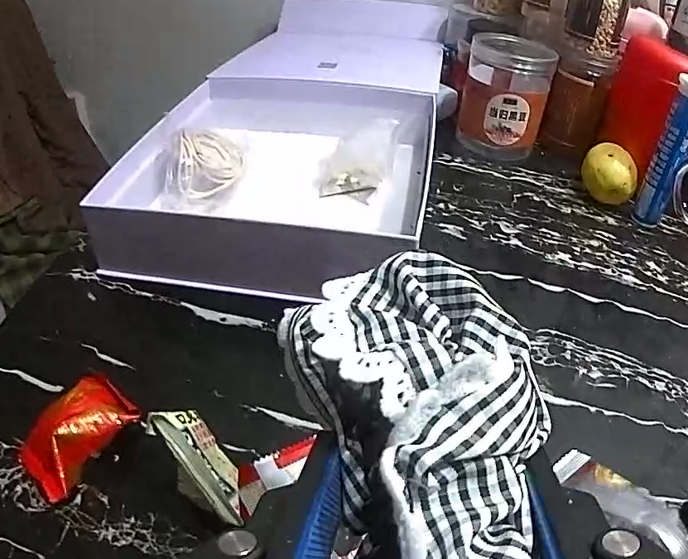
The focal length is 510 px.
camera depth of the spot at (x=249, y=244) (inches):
11.9
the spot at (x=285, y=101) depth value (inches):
18.3
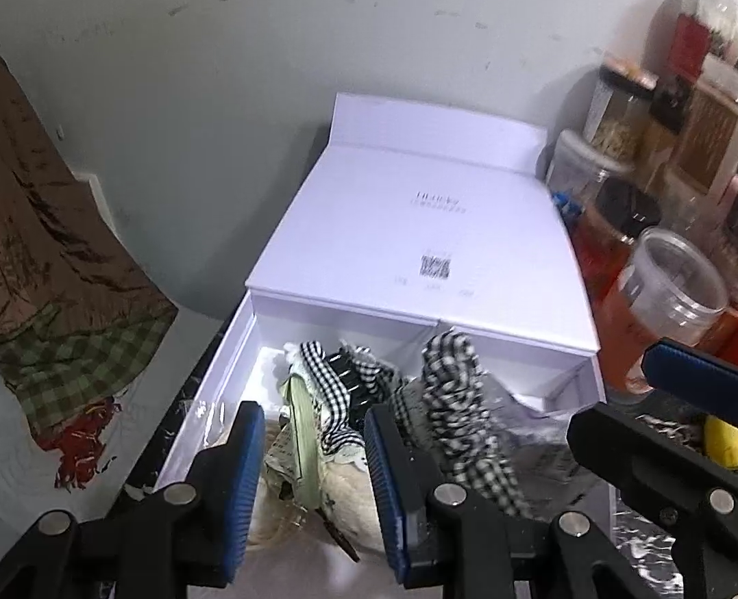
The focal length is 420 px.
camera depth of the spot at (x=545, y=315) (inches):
10.0
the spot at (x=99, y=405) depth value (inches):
20.3
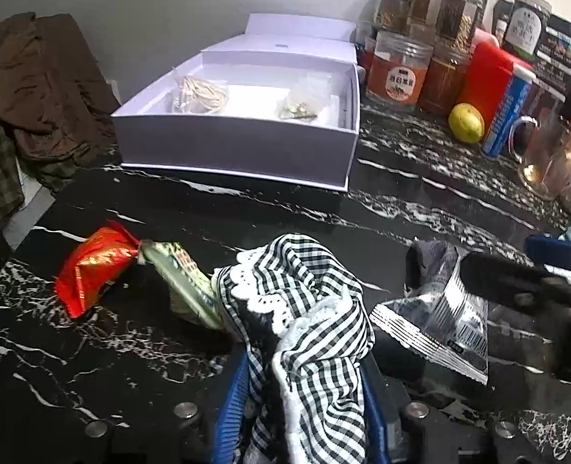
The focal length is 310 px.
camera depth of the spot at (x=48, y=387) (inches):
5.1
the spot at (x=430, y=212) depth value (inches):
10.2
